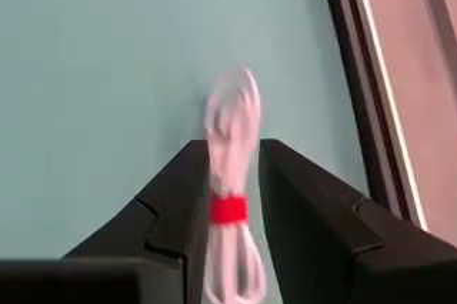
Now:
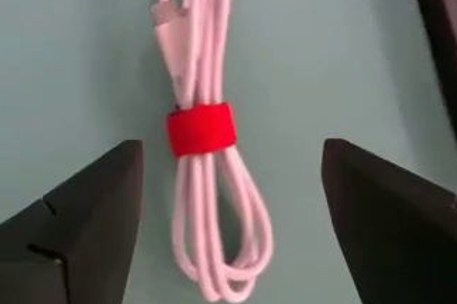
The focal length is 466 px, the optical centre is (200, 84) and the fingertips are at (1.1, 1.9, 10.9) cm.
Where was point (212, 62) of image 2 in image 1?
[241, 170]
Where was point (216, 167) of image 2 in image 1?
[232, 233]
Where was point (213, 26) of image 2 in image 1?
[241, 149]
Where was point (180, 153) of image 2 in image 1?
[217, 223]
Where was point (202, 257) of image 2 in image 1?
[226, 291]
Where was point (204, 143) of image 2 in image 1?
[231, 220]
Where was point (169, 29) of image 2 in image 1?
[216, 148]
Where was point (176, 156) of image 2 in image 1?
[213, 225]
